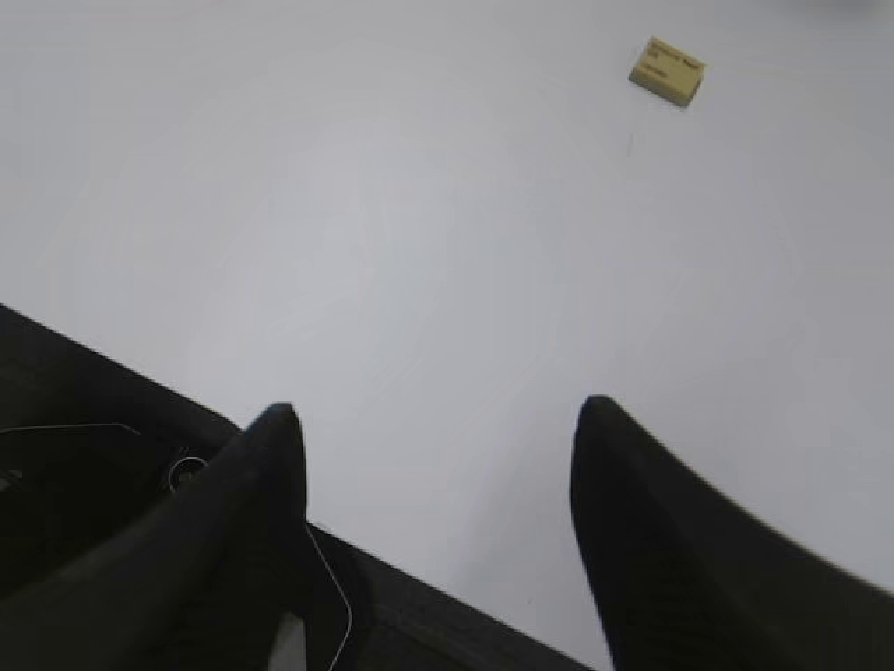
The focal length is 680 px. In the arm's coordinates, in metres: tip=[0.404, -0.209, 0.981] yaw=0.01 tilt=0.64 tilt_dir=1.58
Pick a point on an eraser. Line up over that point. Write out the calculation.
Eraser: at (665, 70)
Spot straight below the gripper: (433, 454)
Gap right in the picture ≈ 0.117 m
Gap up in the picture ≈ 0.188 m
Picture right, in the arm's axes = (cos(yaw), sin(yaw)) = (cos(0.01), sin(0.01)) = (1.000, 0.010)
Picture up, in the arm's axes = (-sin(yaw), cos(yaw)) = (-0.010, 1.000)
Move = gap right * picture right + gap up * picture up = 0.117 * (1.000, 0.010) + 0.188 * (-0.010, 1.000) = (0.115, 0.189) m
Goal = tip + move = (0.404, -0.209) + (0.115, 0.189) = (0.519, -0.020) m
Distance to move = sqrt(0.115^2 + 0.189^2) = 0.221 m
Lined up before the move (within 0.02 m)? 0.221 >= 0.02, so no
